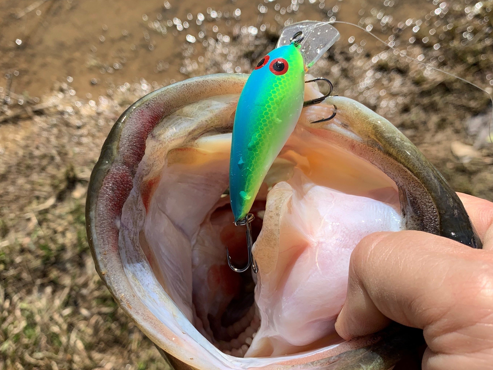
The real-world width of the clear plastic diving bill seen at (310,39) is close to 1.8 centimeters.
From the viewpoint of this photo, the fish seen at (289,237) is 16.4 centimeters away.
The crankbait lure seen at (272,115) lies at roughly 15.0 centimeters from the camera.
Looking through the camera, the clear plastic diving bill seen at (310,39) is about 16.4 centimeters away.
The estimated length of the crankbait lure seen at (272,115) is 7.2 centimeters.
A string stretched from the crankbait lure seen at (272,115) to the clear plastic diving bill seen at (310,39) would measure 3.2 centimeters.
